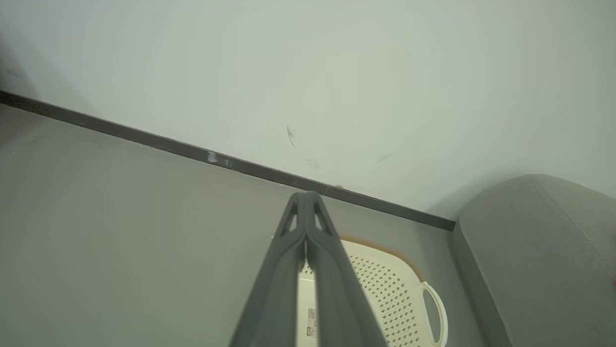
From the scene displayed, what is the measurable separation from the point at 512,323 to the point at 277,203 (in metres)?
0.58

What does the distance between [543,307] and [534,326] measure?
0.04 m

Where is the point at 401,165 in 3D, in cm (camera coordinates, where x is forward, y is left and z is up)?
(65.1, -25.3, 2.1)

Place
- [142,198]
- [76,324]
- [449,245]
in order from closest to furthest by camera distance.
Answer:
[76,324]
[142,198]
[449,245]

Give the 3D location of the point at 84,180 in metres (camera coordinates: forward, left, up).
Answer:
(0.530, 0.508, -0.017)

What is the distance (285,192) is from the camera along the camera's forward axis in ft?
2.30

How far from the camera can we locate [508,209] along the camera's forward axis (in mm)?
542

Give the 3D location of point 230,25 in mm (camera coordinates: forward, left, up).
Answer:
(457, 152, 291)

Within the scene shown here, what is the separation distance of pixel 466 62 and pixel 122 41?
0.72 meters

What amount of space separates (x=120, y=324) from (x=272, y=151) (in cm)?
46.6

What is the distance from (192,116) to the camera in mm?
612

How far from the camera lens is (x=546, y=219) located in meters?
0.47

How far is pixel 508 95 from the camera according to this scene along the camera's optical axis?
19.29 inches

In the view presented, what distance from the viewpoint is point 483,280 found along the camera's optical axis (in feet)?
1.83

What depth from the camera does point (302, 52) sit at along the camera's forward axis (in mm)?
481

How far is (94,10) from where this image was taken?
0.46m

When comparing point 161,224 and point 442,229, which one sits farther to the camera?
point 442,229

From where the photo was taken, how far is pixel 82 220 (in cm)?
47.0

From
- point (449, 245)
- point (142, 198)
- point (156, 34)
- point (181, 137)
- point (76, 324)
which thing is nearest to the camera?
point (76, 324)

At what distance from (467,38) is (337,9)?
250mm

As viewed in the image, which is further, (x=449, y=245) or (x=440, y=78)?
(x=449, y=245)

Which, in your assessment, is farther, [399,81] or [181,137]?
[181,137]

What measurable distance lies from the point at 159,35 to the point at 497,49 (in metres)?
0.68
